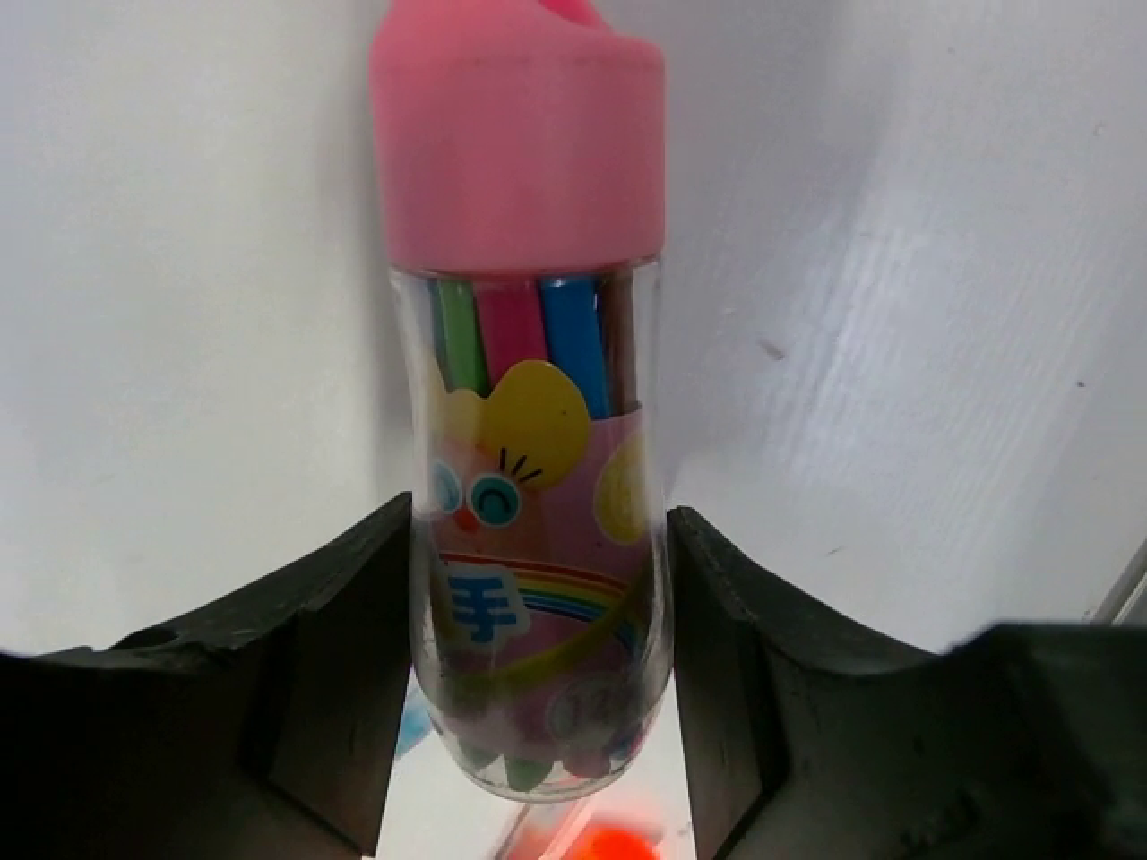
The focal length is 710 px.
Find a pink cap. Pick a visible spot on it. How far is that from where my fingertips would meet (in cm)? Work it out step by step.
Where the fingertips would meet: at (544, 515), depth ≈ 14.9 cm
Pink cap: at (520, 115), depth ≈ 8.8 cm
Forward = object depth − fingertip depth = 8.8 − 14.9 = -6.1 cm
Right of the fingertips ≈ -0.1 cm
Down from the fingertips ≈ -5.7 cm
Total distance = √(forward² + right² + down²) = √((-6.1)² + (-0.1)² + (-5.7)²) = 8.3 cm
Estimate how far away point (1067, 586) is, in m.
0.184
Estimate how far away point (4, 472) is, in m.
0.170
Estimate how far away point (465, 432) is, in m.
0.105
